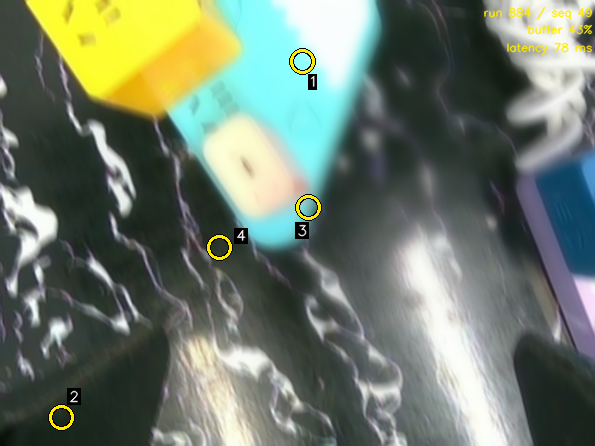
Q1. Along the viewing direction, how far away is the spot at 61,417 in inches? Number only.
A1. 3.8

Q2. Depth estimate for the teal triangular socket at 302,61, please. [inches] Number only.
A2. 11.9

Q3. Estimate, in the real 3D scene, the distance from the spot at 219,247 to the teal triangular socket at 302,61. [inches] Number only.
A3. 4.3

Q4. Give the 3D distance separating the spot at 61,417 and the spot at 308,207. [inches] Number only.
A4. 8.8

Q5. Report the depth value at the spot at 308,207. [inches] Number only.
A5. 12.3

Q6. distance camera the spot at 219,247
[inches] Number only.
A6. 13.4

